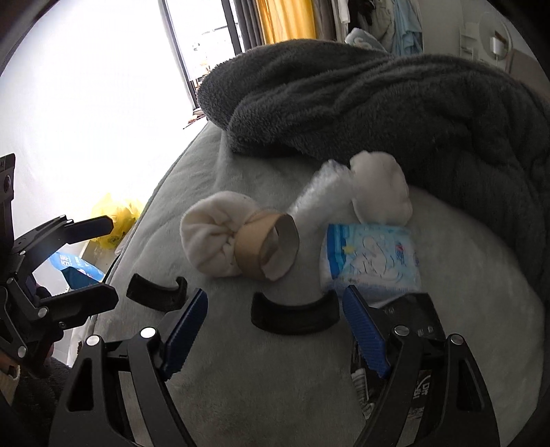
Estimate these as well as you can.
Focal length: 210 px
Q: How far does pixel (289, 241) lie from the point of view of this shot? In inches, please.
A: Roughly 5.9 inches from the viewpoint.
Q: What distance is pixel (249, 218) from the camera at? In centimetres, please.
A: Around 13.6 centimetres.
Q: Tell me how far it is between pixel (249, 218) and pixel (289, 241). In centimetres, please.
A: Around 3.4 centimetres, point to point.
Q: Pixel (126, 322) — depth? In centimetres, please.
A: Somewhere near 13.2 centimetres.
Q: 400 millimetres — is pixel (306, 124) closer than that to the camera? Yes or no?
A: yes
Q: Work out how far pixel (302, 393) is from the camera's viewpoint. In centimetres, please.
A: 9.3 centimetres.
